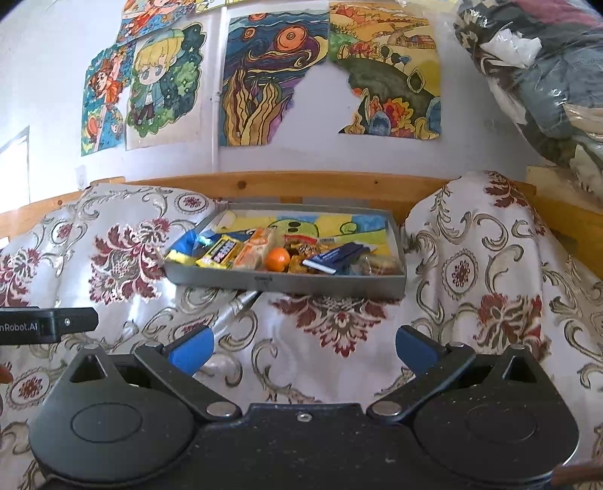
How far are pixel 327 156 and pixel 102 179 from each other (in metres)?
0.61

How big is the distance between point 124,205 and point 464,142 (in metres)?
0.75

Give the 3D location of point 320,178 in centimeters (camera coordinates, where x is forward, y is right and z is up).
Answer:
(56.3, 3.2, 16.8)

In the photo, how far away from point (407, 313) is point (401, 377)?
0.08m

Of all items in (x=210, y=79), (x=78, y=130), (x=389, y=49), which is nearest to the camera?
(x=389, y=49)

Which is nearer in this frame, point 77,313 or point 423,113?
point 77,313

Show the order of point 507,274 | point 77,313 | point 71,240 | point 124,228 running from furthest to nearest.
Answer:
point 124,228, point 71,240, point 507,274, point 77,313

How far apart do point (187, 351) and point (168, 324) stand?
288 millimetres

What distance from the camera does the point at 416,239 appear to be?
0.42 m

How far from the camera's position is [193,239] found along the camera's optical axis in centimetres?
46.9

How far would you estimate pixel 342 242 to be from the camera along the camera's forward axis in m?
0.49

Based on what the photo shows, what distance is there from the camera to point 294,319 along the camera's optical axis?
1.097ft

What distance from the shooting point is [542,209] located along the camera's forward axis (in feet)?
1.44

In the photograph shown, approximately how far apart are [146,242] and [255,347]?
0.909ft

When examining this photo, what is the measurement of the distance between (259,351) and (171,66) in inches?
29.53

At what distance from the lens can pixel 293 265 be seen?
1.247 feet

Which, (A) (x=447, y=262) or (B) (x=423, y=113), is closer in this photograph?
(A) (x=447, y=262)

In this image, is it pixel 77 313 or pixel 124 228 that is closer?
pixel 77 313

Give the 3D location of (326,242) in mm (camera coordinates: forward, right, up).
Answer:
(478, 36, 29)

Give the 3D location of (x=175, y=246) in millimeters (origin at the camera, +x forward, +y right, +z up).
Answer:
(429, -212, 23)

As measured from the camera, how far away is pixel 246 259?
0.40 m

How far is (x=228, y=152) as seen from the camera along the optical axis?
63.3cm

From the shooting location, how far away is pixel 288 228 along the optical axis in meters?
0.54
